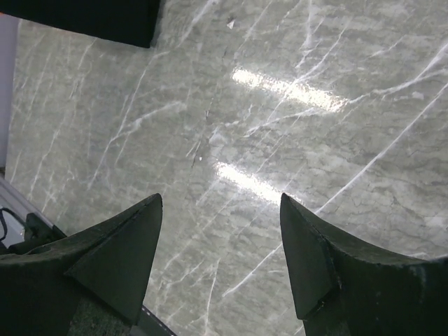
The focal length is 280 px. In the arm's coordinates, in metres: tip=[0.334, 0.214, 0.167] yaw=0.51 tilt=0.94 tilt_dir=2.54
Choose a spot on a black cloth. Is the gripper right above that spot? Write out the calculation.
Black cloth: at (127, 21)
Where the gripper would land: (304, 176)
Offset right in the image ≈ -0.224 m
Offset up in the image ≈ 0.194 m
Image right, in the arm's axes = (cos(yaw), sin(yaw)) = (cos(0.51), sin(0.51)) = (0.873, 0.488)
Image up, in the arm's axes = (-sin(yaw), cos(yaw)) = (-0.488, 0.873)
Move = offset right × image right + offset up × image up = -0.224 × (0.873, 0.488) + 0.194 × (-0.488, 0.873) = (-0.290, 0.060) m
Goal = tip + move = (0.334, 0.214) + (-0.290, 0.060) = (0.044, 0.274) m
Distance to move = √((-0.290)² + 0.060²) = 0.296 m
Lined up (within 0.02 m)? 0.296 ≥ 0.02, so no
